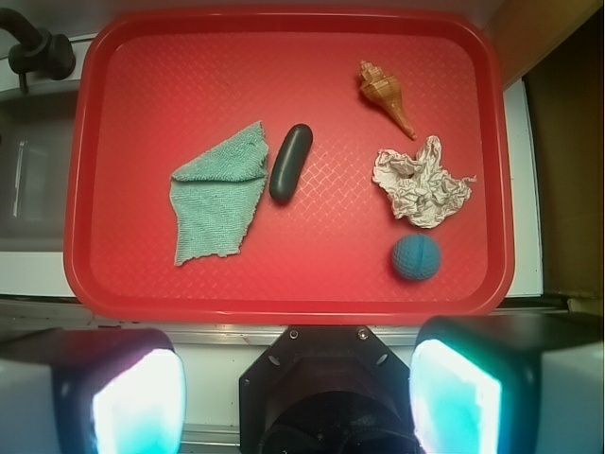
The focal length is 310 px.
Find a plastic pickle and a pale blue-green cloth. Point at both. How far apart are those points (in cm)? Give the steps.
Plastic pickle: at (290, 163), depth ≈ 25.6 cm
Pale blue-green cloth: at (218, 199), depth ≈ 26.8 cm
Offset in the image plane ≈ 6.8 cm
Depth offset = 26.8 - 25.6 = 1.2 cm
Straight-line distance = √(offset in the image plane² + depth offset²) = √(6.8² + 1.2²) = 6.9 cm
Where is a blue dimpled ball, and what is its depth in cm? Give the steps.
Pixel: (417, 258)
Edge pixels: (392, 257), (440, 257)
Size in the image = 440 - 392 = 48 px
Real size ≈ 3.8 cm
Distance = focal length × real size / size in the image = 310 × 3.8 / 48 = 24.5 cm
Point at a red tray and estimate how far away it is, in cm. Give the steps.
Pixel: (283, 285)
Edge pixels: (72, 165), (507, 165)
Size in the image = 507 - 72 = 435 px
Real size ≈ 38.1 cm
Distance = focal length × real size / size in the image = 310 × 38.1 / 435 = 27.2 cm
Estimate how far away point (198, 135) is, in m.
0.278
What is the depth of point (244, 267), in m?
0.266
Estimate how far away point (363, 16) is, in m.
0.271
